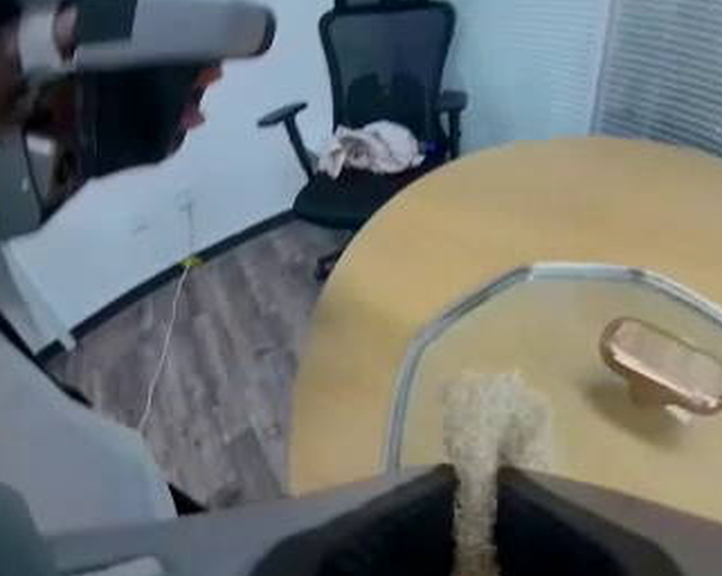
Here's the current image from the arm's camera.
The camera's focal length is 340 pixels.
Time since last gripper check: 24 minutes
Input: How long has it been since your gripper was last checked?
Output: It's been 24 minutes since my gripper was last checked.
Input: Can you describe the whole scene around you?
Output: I'm over a light wooden table with a curved edge, where a clear lid with a metal rim and a copper-coloured handle is lying. Behind the table is a black office chair with a pale, crumpled cloth on its seat, near a white wall and window blinds. Part of a person is on the left, and a white cable runs across the wood-look floor.
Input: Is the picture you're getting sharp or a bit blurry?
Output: It's a bit blurry, with soft edges and little fine detail.
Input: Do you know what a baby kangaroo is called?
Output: A joey.
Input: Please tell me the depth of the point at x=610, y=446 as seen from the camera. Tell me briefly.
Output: The point at x=610, y=446 appears at a camera distance of 16 centimetres.
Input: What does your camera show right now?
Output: My camera shows a glass lid with a copper-coloured handle on a rounded wooden table, with a black office chair behind it and part of a person on the left.
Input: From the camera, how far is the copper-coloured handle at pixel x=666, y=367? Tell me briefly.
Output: The range from the camera to the copper-coloured handle at pixel x=666, y=367 is 12 centimetres.
